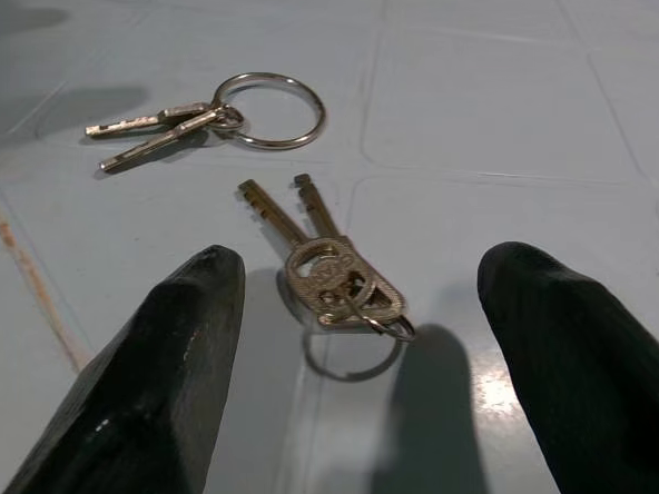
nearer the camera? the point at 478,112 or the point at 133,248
point at 133,248
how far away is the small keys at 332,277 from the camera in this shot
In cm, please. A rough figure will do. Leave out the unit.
12
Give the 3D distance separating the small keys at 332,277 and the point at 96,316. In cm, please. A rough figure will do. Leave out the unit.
6
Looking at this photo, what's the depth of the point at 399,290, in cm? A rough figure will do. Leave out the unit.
12
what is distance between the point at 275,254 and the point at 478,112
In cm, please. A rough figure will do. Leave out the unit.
11
